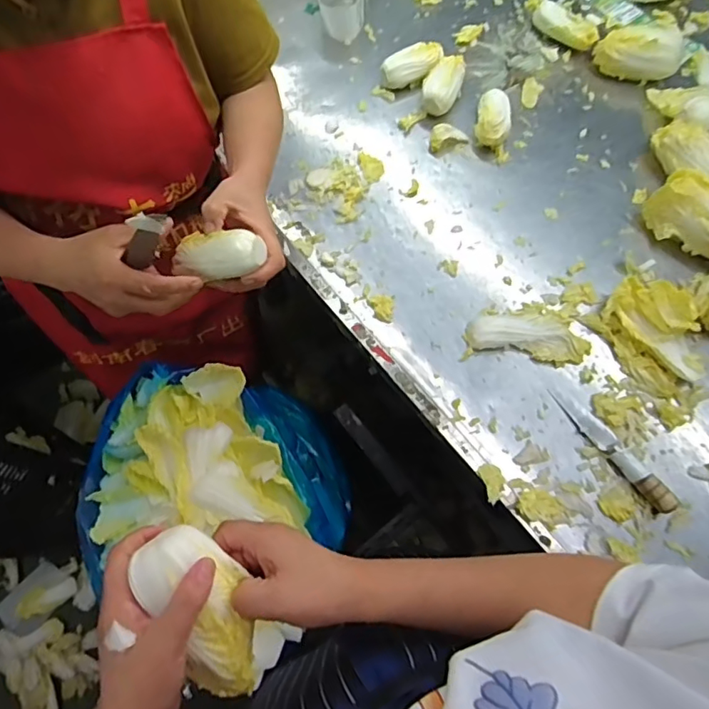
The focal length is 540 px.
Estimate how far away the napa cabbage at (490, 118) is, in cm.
85.5
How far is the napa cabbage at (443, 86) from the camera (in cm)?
87.4
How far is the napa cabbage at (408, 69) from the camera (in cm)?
89.1
